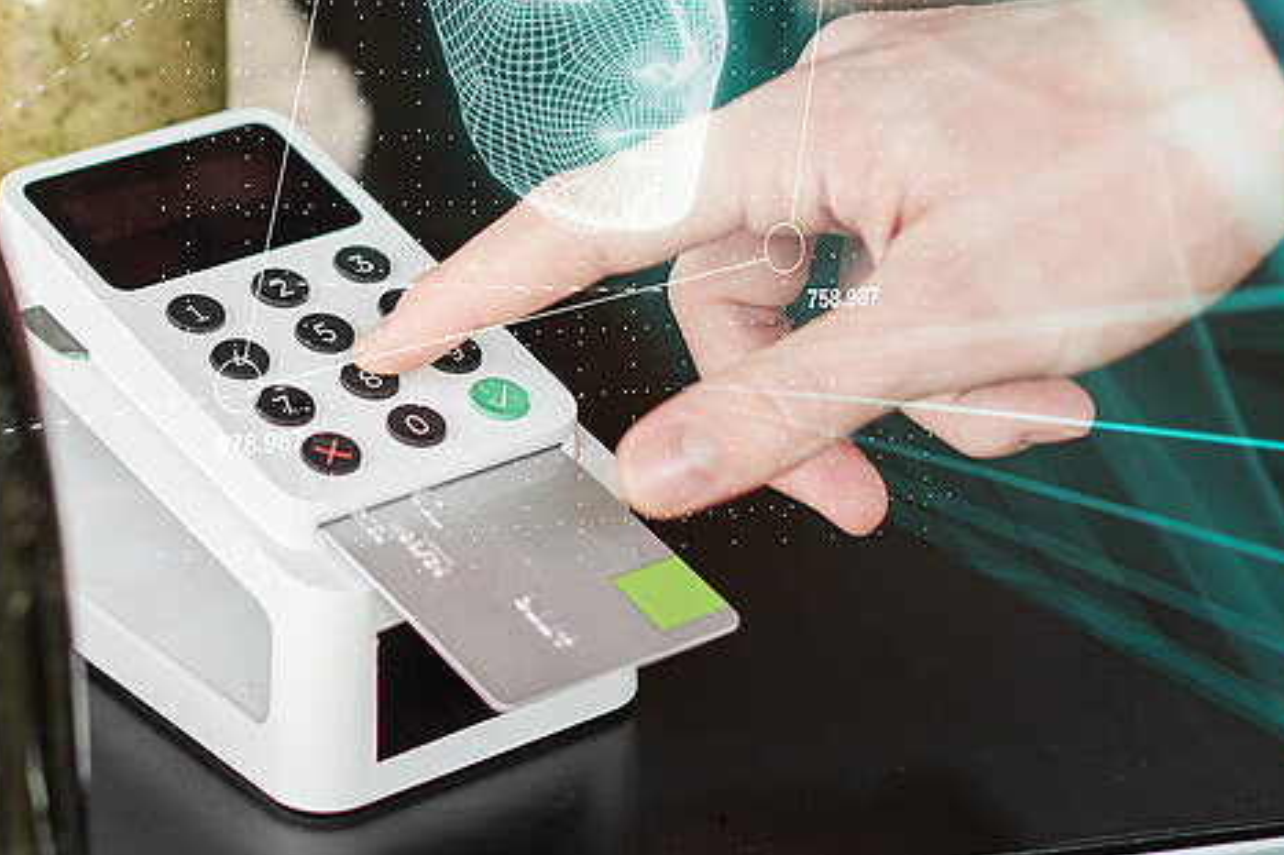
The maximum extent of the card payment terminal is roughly 0.159 m.
